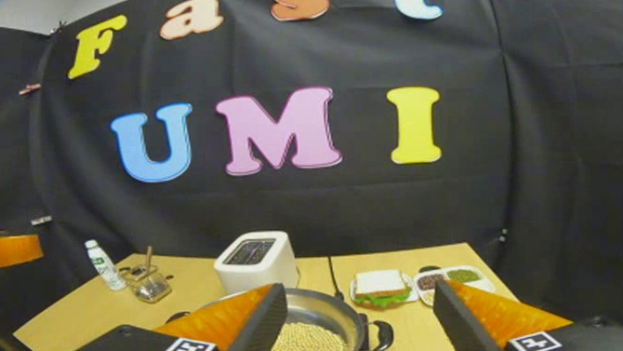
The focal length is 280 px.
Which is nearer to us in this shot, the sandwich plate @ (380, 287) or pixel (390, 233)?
Pretty sure it's the sandwich plate @ (380, 287).

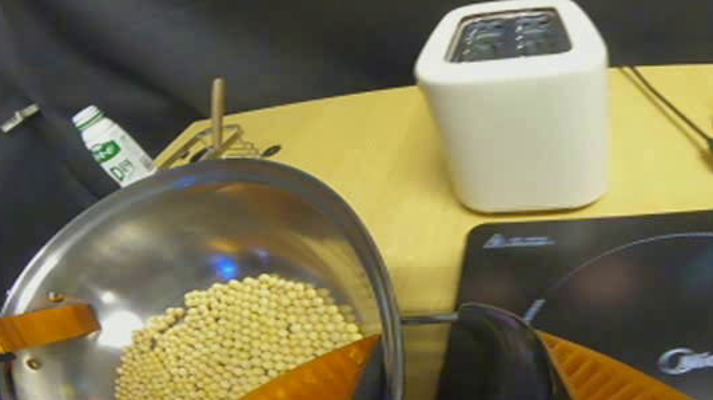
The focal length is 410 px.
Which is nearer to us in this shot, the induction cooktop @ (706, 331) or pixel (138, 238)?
Pretty sure it's the induction cooktop @ (706, 331).

